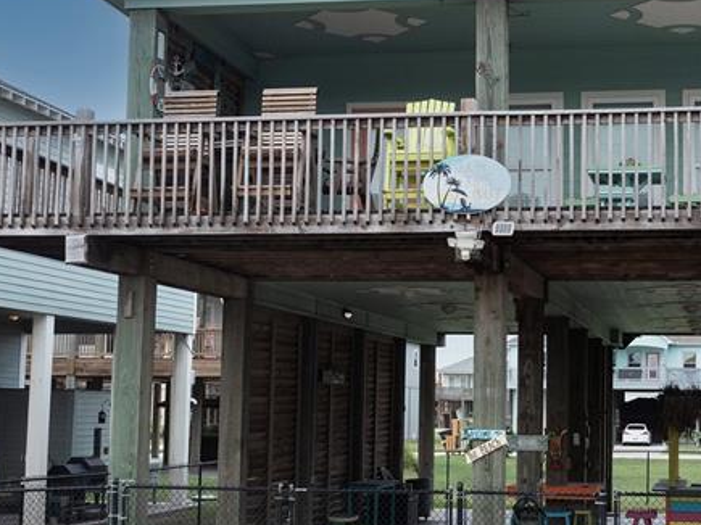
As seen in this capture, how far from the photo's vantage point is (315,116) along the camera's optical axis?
11.0 meters

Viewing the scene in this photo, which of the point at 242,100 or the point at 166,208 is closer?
the point at 166,208

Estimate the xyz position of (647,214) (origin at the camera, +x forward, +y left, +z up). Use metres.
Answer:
(10.20, -2.70, 0.44)

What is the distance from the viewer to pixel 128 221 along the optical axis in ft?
38.0

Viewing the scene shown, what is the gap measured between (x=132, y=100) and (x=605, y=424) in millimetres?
13193

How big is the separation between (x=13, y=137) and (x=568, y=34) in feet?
20.3

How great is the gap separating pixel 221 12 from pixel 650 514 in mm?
9212

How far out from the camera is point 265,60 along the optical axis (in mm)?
15230

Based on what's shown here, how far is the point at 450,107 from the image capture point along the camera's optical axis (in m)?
11.8

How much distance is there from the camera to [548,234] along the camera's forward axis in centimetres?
1082

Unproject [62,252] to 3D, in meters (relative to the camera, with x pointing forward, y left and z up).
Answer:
(12.78, 3.02, 0.11)

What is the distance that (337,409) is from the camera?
1938 centimetres

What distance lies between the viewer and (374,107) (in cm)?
1467

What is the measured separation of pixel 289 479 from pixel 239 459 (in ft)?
6.41

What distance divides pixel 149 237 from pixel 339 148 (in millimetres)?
2908

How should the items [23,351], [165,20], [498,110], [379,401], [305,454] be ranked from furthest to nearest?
[23,351] → [379,401] → [305,454] → [165,20] → [498,110]

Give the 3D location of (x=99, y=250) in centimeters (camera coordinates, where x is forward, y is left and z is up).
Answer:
(1180, 244, 12)

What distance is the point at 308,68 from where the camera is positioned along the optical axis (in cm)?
1512

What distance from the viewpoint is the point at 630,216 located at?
33.7 ft

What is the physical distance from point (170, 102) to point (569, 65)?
192 inches

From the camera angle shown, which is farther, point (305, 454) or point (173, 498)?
point (173, 498)

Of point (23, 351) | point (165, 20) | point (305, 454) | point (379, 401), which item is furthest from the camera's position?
point (23, 351)

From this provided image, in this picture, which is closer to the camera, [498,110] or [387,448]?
[498,110]
